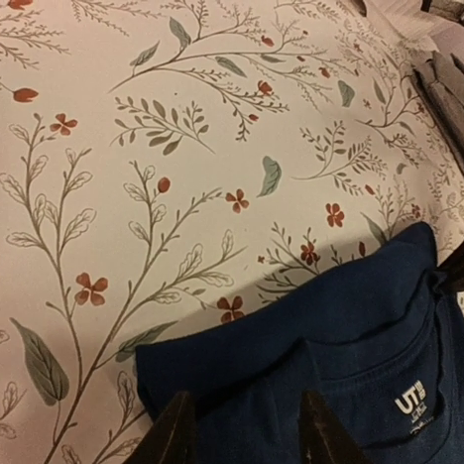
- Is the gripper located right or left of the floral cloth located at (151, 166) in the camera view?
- right
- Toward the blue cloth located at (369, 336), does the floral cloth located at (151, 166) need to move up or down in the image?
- down
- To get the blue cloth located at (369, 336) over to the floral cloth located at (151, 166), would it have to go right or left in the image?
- left
